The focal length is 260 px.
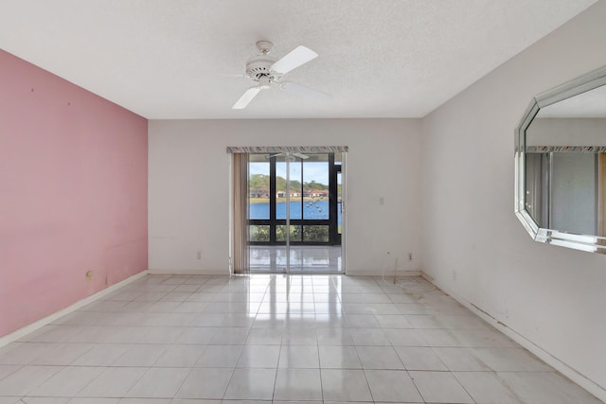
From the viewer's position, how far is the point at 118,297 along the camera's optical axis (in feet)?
10.9

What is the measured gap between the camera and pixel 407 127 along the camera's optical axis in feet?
13.7

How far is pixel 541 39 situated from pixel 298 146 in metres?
2.90

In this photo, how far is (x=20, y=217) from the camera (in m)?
2.36

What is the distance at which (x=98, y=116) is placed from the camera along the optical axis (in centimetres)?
326

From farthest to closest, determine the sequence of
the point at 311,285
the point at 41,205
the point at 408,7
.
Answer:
the point at 311,285, the point at 41,205, the point at 408,7

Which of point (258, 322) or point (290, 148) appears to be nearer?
point (258, 322)

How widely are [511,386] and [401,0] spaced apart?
2598 millimetres

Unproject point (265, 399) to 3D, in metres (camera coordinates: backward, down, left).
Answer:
(-1.67, 1.25, 0.24)

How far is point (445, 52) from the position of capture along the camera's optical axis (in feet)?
7.25

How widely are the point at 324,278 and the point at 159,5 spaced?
3.65m

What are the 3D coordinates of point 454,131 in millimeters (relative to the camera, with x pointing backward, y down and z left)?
(-3258, -862, -1858)

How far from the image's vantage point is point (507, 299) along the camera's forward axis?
239 centimetres

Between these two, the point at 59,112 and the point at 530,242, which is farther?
the point at 59,112

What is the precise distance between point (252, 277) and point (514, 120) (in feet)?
12.3

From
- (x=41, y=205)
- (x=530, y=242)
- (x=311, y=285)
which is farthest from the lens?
(x=311, y=285)

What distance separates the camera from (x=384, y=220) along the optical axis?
4.20 metres

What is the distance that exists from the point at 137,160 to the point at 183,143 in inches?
27.6

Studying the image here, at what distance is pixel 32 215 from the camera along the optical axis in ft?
8.09

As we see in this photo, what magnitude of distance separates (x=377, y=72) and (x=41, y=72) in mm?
3212

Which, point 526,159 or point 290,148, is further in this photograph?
point 290,148

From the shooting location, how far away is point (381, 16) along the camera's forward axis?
1757 mm

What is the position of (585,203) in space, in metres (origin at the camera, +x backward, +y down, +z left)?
(-1.71, 0.01, -1.82)
